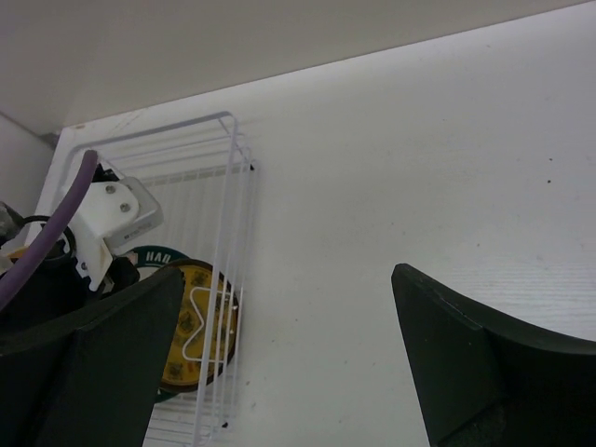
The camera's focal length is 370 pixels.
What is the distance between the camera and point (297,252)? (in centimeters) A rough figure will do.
49 centimeters
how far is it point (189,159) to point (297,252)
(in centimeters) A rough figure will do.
27 centimeters
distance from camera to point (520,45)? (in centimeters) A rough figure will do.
48 centimeters
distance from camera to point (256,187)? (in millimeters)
556 millimeters
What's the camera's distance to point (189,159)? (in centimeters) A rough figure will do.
63 centimeters
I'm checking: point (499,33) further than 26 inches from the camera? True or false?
false
